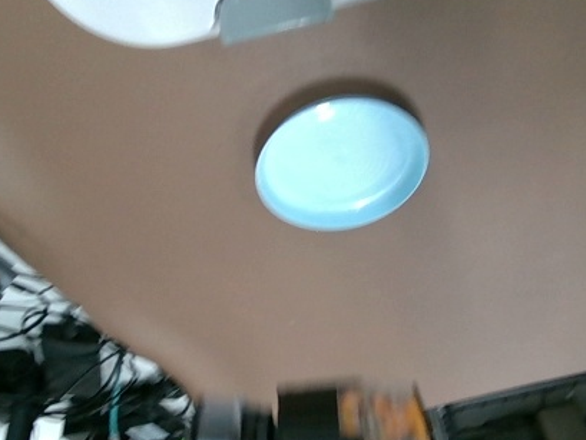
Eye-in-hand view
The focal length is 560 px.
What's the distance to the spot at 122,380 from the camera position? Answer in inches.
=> roughly 37.5 inches
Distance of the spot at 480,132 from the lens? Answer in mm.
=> roughly 612 millimetres
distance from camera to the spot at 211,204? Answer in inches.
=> roughly 25.8 inches
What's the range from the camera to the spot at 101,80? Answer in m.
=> roughly 0.520 metres
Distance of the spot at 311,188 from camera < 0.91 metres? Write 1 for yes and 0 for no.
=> 1
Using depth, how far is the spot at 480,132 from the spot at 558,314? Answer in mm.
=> roughly 499 millimetres
